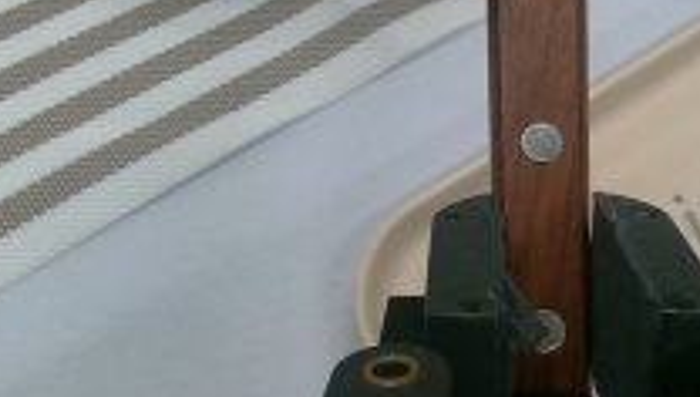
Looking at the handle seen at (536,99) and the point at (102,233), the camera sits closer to the handle seen at (536,99).
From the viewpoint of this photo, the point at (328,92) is 24.3 cm away.
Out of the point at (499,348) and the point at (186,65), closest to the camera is the point at (499,348).
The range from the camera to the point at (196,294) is 21.3 cm.
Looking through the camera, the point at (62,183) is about 23.4 cm away.
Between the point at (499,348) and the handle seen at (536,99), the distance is 4.0 cm.
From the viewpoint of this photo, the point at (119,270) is 21.9 cm away.
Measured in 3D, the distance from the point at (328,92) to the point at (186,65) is 4.7 cm.
